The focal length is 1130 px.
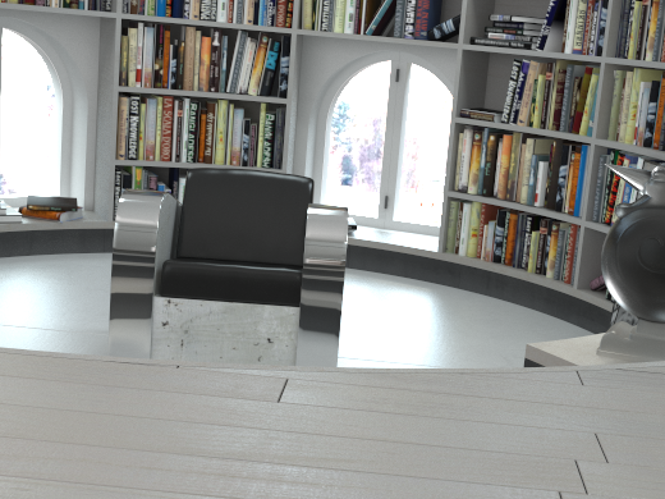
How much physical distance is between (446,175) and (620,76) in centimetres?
115

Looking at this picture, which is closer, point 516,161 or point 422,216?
point 516,161

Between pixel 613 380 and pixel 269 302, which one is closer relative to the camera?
pixel 613 380

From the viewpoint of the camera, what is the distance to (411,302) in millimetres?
5636

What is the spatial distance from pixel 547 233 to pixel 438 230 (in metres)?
1.03

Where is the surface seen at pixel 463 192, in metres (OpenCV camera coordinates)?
(0.70, -0.30, 6.01)

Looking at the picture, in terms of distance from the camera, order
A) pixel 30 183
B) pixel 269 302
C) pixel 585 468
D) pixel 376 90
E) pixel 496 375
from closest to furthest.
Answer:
pixel 585 468, pixel 496 375, pixel 269 302, pixel 30 183, pixel 376 90

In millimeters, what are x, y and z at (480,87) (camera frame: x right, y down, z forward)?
(799, -874, 6101)

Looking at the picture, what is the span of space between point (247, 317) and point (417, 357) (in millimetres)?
924

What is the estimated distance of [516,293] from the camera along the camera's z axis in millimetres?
5778

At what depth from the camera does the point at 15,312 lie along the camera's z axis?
4878mm

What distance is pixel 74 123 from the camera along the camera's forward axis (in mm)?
6492

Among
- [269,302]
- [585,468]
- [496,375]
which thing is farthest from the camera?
[269,302]

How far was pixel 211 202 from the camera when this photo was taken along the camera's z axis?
448cm

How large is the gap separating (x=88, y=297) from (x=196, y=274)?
1.36 m

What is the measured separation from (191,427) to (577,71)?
4205 mm

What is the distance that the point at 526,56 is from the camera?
5991 mm

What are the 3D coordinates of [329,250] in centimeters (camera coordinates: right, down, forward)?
(-1, 0, 402)

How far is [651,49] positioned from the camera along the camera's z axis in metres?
4.99

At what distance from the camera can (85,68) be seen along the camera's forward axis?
20.7ft

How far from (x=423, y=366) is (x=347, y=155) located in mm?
25015

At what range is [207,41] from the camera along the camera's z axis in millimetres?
6183

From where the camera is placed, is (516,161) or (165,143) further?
(165,143)
